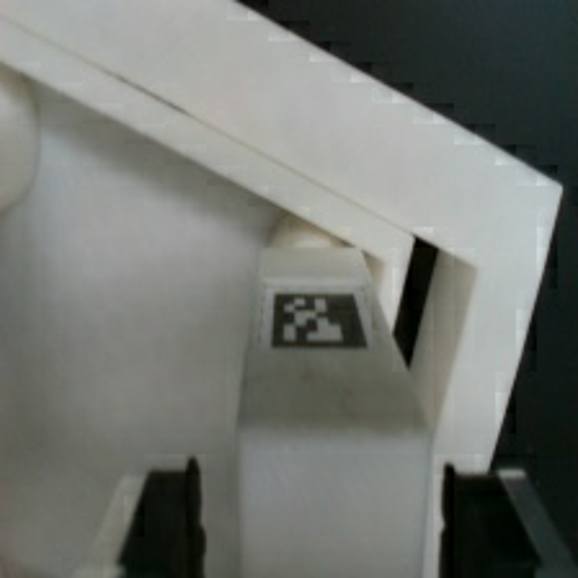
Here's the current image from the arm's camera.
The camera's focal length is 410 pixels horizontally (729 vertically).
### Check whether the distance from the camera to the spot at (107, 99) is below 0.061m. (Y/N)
N

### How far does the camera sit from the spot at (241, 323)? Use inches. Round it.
Roughly 6in

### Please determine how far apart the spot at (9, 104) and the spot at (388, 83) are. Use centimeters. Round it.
Roughly 12cm

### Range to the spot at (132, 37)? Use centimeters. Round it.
Roughly 11cm

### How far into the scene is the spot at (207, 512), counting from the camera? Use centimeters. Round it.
Roughly 17cm

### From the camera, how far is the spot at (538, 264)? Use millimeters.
Roughly 124mm

